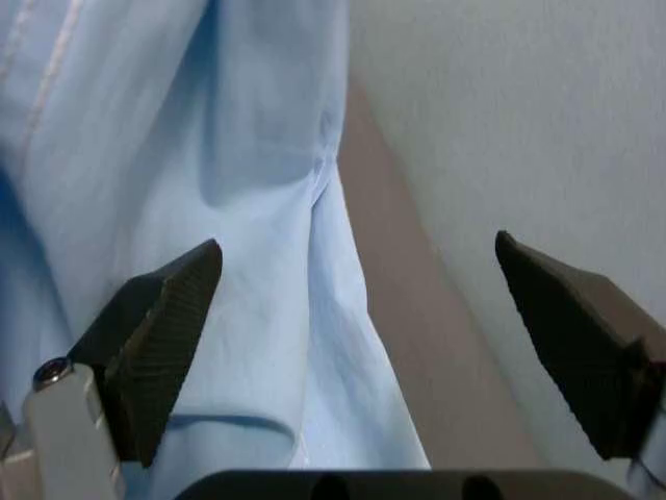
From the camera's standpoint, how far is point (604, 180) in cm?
36.4

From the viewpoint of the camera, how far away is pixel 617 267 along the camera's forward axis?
0.36m

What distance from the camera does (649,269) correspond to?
1.150ft

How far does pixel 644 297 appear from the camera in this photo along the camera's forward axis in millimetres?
352
